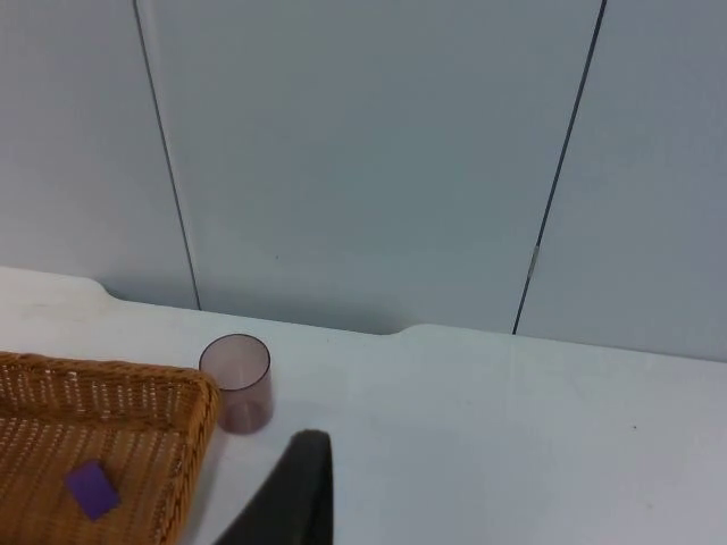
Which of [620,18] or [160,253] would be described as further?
[160,253]

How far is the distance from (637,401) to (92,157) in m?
0.658

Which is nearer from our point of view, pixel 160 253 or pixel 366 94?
pixel 366 94

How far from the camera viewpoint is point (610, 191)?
678 mm

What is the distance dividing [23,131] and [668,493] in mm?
764

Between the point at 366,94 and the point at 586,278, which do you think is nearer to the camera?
the point at 366,94

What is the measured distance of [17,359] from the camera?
68.2 cm

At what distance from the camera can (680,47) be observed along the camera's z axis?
0.566 m

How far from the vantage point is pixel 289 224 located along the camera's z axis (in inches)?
30.61

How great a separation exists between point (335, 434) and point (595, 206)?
13.93 inches

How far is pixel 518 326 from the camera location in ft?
2.756

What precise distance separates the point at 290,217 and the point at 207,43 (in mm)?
206

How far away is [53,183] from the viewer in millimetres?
789

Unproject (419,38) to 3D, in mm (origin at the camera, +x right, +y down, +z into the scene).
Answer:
(49, -218, 597)

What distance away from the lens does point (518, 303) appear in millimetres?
811

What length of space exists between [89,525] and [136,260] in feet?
1.123

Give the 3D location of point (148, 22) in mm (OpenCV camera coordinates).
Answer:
(-192, -244, 629)

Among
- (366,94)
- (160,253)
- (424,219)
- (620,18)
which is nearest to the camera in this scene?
(620,18)

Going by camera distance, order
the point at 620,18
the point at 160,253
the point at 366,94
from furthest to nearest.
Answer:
the point at 160,253
the point at 366,94
the point at 620,18

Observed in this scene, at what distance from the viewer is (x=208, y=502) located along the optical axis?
66.6 cm

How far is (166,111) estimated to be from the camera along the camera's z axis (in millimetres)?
696

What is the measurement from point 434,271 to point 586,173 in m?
0.205

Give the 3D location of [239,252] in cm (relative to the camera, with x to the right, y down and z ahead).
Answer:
(-14.7, -4.7, 82.5)
